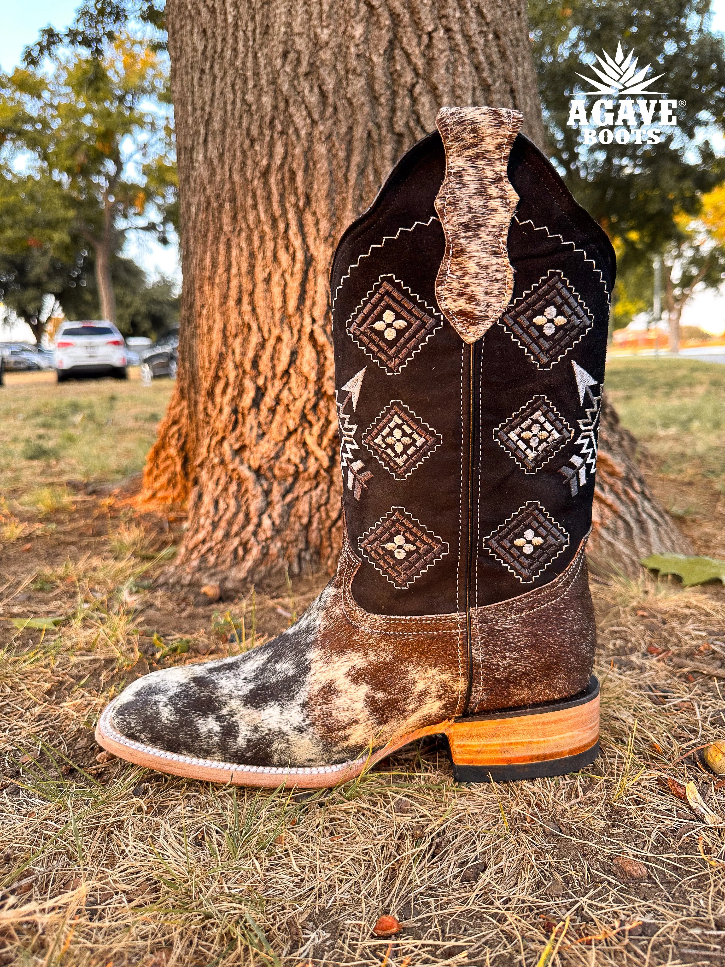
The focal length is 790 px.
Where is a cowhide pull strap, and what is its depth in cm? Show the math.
Location: (476, 216)
Opposite edges: (472, 341), (479, 107)
Size in pixels = √((479 − 472)² + (341 − 107)²) = 234 px
True size ≈ 13.0 cm
Depth = focal length × true size ÷ size in pixels = 790 × 13.0 ÷ 234 = 43.9 cm
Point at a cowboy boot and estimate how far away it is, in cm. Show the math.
Location: (435, 494)
Opposite edges: (343, 779), (517, 112)
Size in pixels = √((517 − 343)² + (779 − 112)²) = 689 px
True size ≈ 41.7 cm
Depth = focal length × true size ÷ size in pixels = 790 × 41.7 ÷ 689 = 47.8 cm
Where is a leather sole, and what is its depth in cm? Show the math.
Location: (467, 745)
Opposite edges: (107, 749), (598, 738)
Size in pixels = √((598 − 107)² + (749 − 738)²) = 491 px
True size ≈ 30.1 cm
Depth = focal length × true size ÷ size in pixels = 790 × 30.1 ÷ 491 = 48.4 cm
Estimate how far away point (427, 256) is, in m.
0.445
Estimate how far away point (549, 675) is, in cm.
48.6
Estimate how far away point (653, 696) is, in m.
0.556
